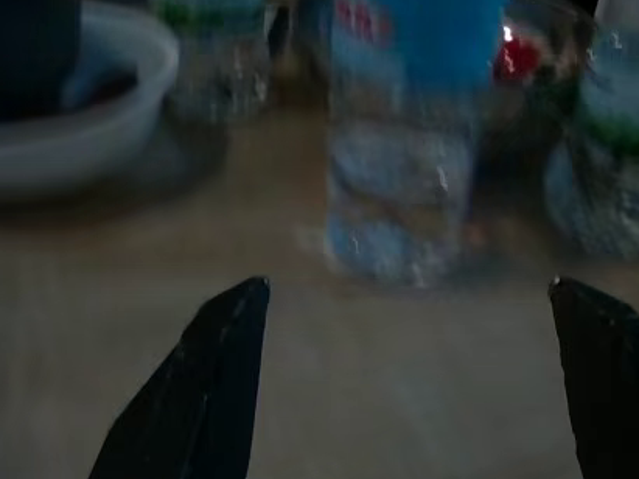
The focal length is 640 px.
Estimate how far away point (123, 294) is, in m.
0.27
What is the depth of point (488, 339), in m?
0.27
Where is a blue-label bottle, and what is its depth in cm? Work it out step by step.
Position in the image: (412, 89)
Opposite edges: (330, 51), (490, 74)
Apparent span = √((490 - 330)² + (74 - 51)²) = 162 px
True span ≈ 6.0 cm
Depth = focal length · true span / apparent span = 640 · 6.0 / 162 = 23.7 cm
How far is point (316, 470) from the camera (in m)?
0.21
